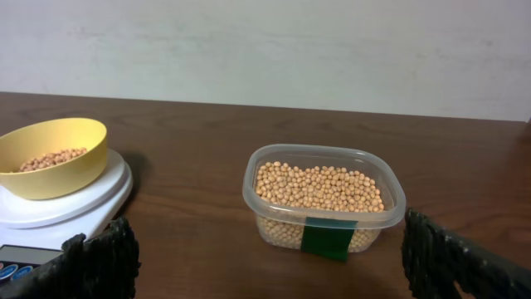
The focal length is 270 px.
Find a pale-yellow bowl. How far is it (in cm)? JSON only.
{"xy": [51, 136], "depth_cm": 33.8}
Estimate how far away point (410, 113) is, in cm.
61.2
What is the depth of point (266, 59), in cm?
56.6
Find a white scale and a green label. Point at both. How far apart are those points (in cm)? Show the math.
White scale: at (39, 223), depth: about 27.1 cm
Green label: at (325, 241), depth: about 26.2 cm
Gap in the image plane: about 28.9 cm
Depth gap = 27.1 - 26.2 = 0.9 cm
Total distance = sqrt(gap in the image plane^2 + depth gap^2) = sqrt(28.9^2 + 0.9^2) = 28.9 cm
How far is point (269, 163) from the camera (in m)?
0.325
